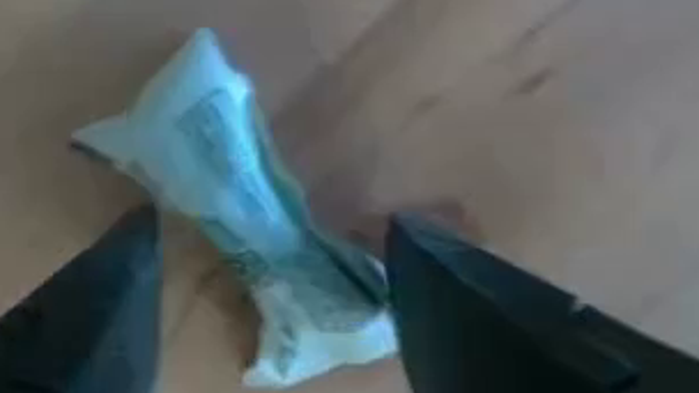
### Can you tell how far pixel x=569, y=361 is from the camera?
0.069 m

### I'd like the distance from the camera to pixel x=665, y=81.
0.122 m

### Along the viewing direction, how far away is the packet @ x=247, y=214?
0.100 m

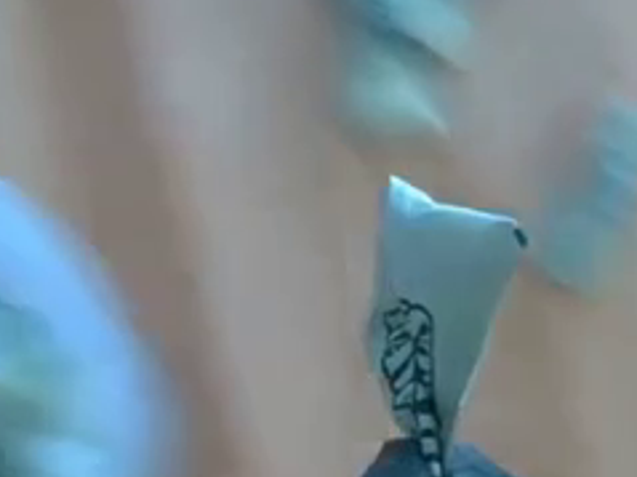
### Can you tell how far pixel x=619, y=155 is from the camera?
0.246 m

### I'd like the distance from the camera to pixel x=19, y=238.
0.259 m

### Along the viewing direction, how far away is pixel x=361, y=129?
0.257 m

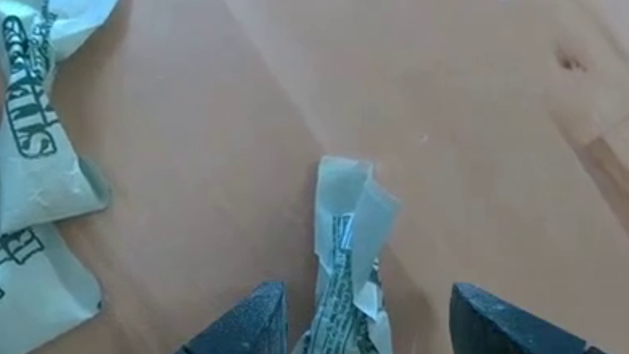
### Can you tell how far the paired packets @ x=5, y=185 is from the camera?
0.106 m

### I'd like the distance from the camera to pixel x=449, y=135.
0.112 m

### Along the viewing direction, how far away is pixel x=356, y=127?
0.113 m

